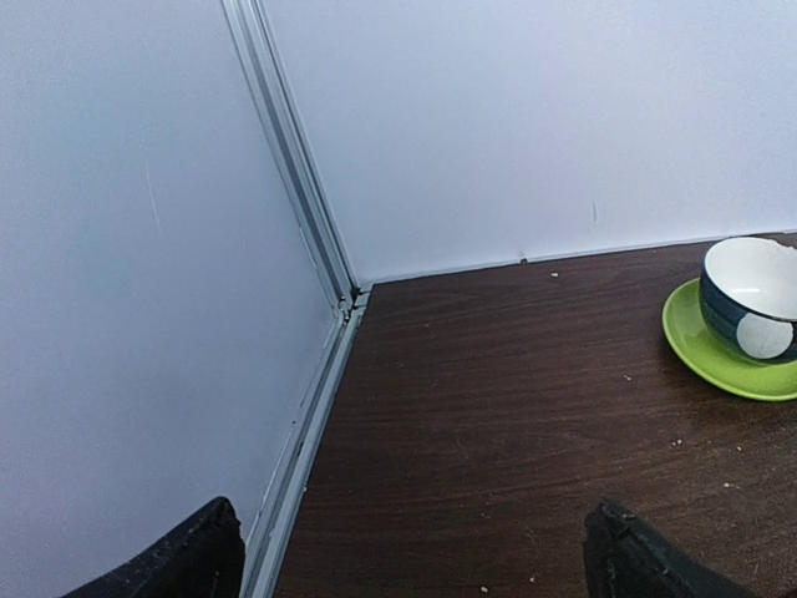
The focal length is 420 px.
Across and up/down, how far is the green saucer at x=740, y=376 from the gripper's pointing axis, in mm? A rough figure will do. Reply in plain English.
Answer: The gripper should go 235 millimetres to the right and 52 millimetres down.
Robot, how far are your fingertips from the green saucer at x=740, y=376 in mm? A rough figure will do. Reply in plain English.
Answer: 274 millimetres in a straight line.
